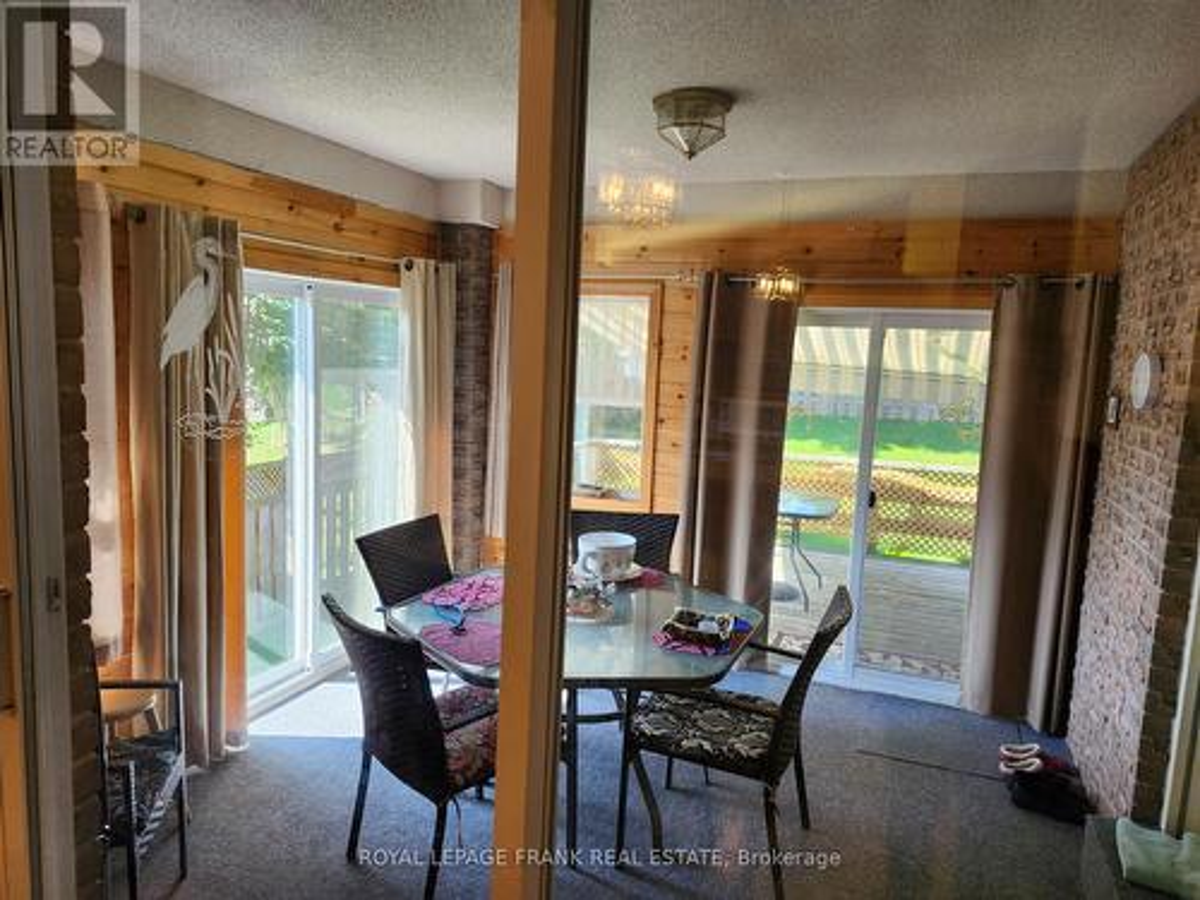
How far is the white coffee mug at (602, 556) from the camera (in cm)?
270.7
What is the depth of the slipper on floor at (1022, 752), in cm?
297.3
